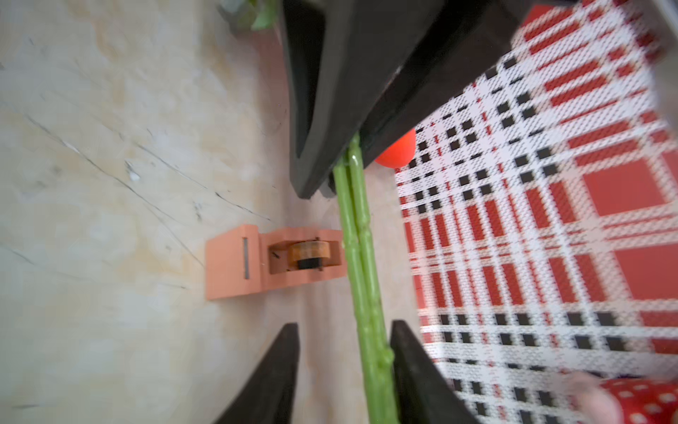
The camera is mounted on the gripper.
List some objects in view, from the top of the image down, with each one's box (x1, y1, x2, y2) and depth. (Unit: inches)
1. red checkered cloth: [396, 0, 678, 424], 16.4 in
2. green plastic object: [333, 134, 398, 424], 2.8 in

